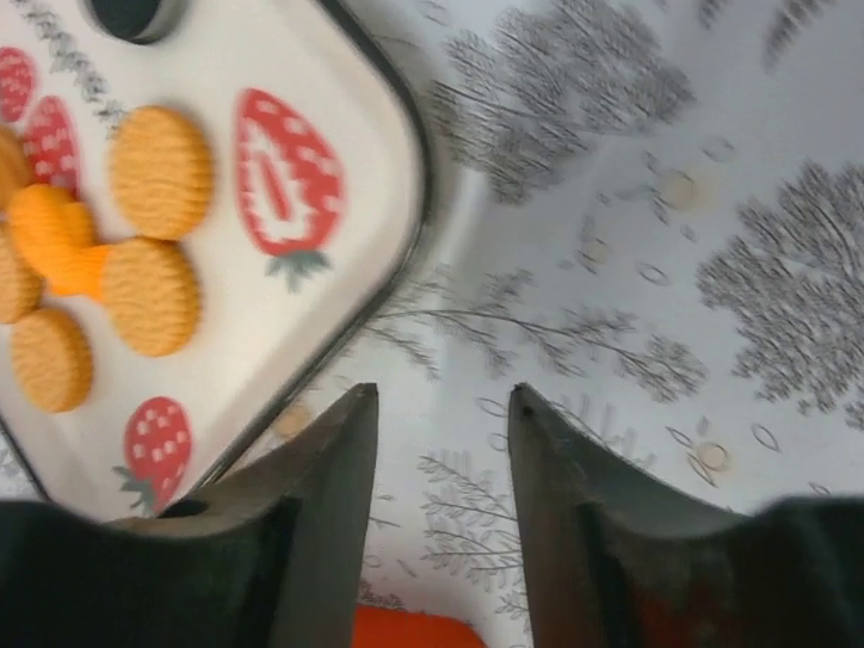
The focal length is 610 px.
Input: Suppose a grasp at the current spot misses the black cookie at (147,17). Seen from the camera, which side of the black cookie did the empty grasp land on, left or right?
[A] right
[B] left
Output: A
Input: If someone slid the black cookie farther out on the gripper's same side, would it move right or left as seen by the camera?
[A] left
[B] right
Output: A
